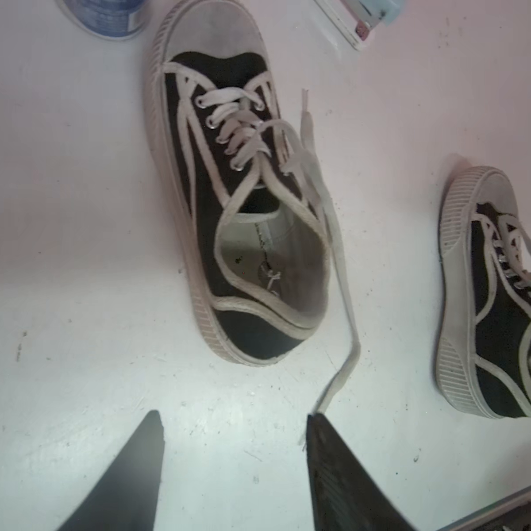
1. On the screen, which way vertically is the shoe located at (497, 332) from the white shoelace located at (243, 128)? Up or down?
(A) down
(B) up
(A) down
2. left or right: which way must the shoe shift to be centred horizontally in the frame?
(A) left
(B) right
(A) left
3. Destination is the white shoelace. Moving the shoe there: closer to the camera or farther from the camera?
(A) closer
(B) farther
(A) closer
4. On the image's horizontal axis, does the shoe fall left or right of the white shoelace?
(A) right
(B) left
(A) right
